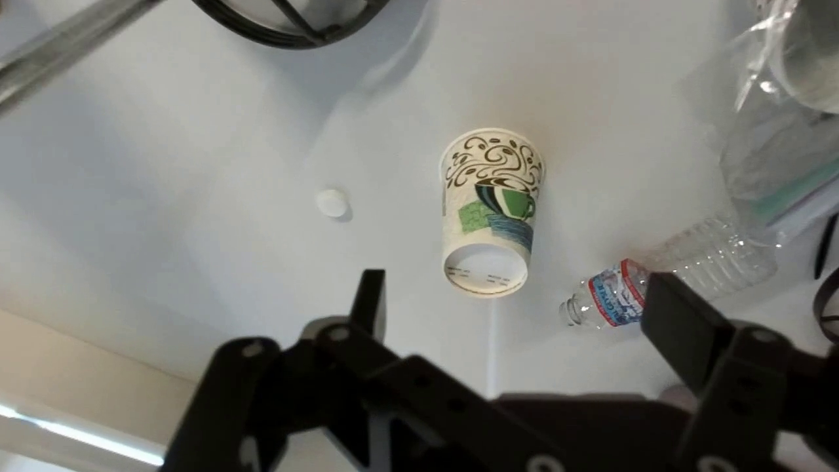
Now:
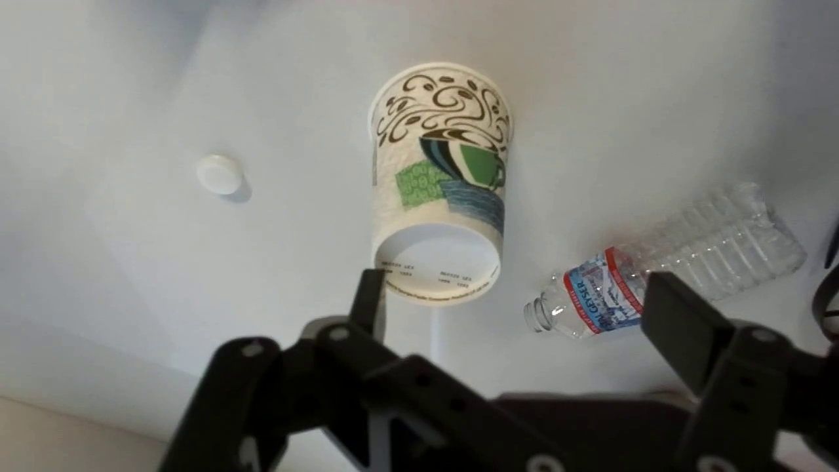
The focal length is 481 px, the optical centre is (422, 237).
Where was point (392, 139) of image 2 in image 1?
[456, 184]
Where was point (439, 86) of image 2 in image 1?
[489, 146]
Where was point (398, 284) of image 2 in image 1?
[459, 282]
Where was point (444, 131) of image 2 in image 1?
[492, 179]
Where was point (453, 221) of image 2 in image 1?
[495, 242]
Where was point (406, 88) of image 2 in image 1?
[466, 146]
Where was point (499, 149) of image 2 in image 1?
[531, 190]
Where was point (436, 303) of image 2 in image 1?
[487, 296]
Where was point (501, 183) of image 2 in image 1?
[530, 214]
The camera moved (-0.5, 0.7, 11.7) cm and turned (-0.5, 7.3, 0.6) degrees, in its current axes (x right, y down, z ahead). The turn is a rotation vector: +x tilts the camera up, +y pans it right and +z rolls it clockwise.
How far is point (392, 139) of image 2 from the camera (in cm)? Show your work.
Same point in image 1: (456, 184)
Lens distortion: small
With the camera's turn undone = (456, 184) rotated by (0.5, -7.3, -0.6) degrees = (394, 180)
Shift in y = 180 - 139 = 41 px
Pixels from centre = 180 - 237 = -57 px
Depth = (focal length * move down - pixels from centre * move ahead) / shift = (481 * 0.7 - (-57) * 11.7) / 41 = (336.7 - (-666.9)) / 41 = 1003.6 / 41 = 24.5 cm
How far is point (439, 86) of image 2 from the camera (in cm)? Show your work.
Same point in image 1: (489, 146)
Lens distortion: small
With the camera's turn undone = (489, 146) rotated by (0.5, -7.3, -0.6) degrees = (426, 142)
Shift in y = 142 - 86 = 56 px
Pixels from centre = 142 - 237 = -95 px
Depth = (focal length * move down - pixels from centre * move ahead) / shift = (481 * 0.7 - (-95) * 11.7) / 56 = (336.7 - (-1111.5)) / 56 = 1448.2 / 56 = 25.9 cm
